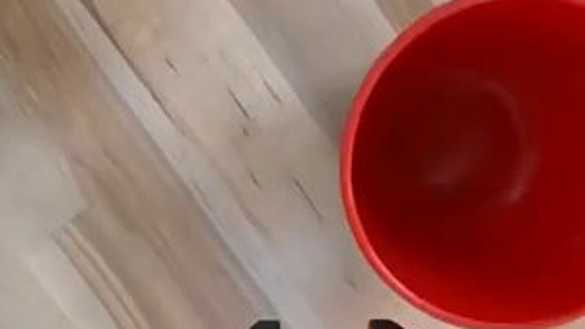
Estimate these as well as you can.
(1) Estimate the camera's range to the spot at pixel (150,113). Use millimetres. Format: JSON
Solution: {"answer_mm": 253}
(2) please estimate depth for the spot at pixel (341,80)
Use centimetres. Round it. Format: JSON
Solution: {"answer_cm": 25}
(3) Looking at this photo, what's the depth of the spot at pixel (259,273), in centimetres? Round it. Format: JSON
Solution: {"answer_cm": 26}
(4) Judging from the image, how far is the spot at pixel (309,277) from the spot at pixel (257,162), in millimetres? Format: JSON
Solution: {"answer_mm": 51}
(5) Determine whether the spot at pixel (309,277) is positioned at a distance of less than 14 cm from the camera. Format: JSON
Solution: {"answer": false}
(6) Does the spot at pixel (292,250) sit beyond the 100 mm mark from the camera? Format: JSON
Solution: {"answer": true}
